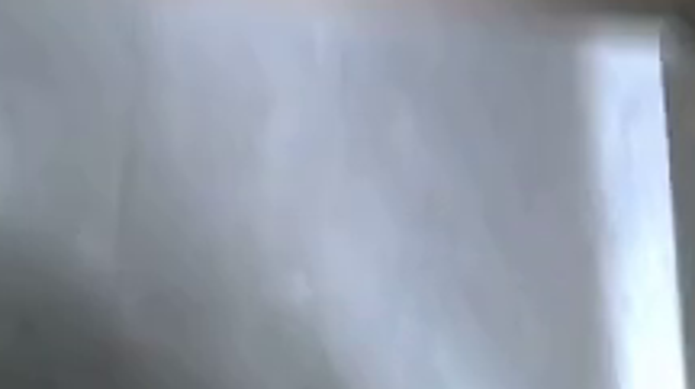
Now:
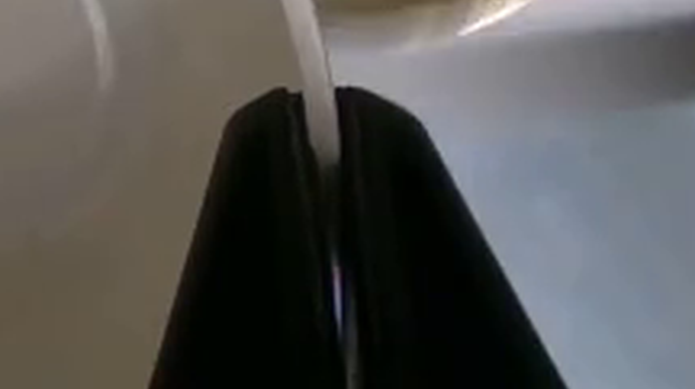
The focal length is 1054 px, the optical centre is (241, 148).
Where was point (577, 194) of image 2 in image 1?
[440, 110]
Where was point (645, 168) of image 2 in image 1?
[513, 98]
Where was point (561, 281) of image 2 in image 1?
[403, 196]
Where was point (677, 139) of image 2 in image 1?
[552, 76]
